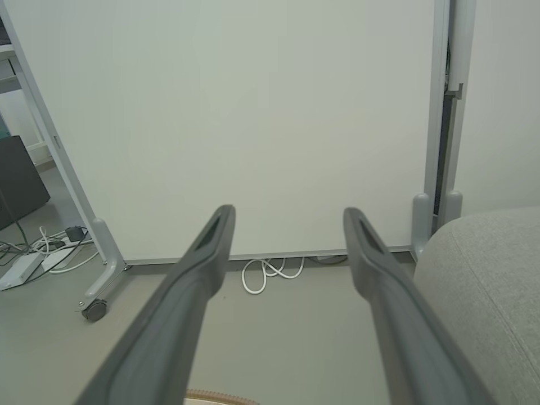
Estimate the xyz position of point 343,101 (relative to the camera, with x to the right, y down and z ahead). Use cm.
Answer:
(16.8, -23.1, 61.5)

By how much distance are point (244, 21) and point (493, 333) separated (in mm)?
667

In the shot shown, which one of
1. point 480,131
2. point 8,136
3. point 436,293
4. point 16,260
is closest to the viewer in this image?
point 436,293

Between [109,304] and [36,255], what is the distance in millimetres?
628

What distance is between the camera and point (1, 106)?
189.5cm

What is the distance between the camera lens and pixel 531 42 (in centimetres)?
49.2

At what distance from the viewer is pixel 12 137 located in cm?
177.5

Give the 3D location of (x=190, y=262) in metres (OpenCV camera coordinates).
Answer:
(-0.023, 0.017, 0.082)

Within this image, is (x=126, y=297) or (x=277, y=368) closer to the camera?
(x=277, y=368)

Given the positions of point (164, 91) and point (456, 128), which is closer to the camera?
point (456, 128)

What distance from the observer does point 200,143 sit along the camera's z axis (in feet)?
2.375

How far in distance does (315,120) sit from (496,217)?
41.5cm

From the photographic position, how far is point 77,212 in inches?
68.79

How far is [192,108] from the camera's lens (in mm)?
686

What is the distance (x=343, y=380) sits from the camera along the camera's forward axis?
0.547m

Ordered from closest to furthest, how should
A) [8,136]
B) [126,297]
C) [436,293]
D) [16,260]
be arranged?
[436,293] < [126,297] < [16,260] < [8,136]

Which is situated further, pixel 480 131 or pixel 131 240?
pixel 131 240

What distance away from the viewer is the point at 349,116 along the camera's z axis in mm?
628

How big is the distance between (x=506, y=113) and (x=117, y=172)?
0.996 metres

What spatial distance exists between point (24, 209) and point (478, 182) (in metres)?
2.427

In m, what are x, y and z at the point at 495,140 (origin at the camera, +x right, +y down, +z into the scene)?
(0.524, -0.144, 0.591)

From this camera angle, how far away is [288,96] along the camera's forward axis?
632mm

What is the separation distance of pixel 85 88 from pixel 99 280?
1.848ft
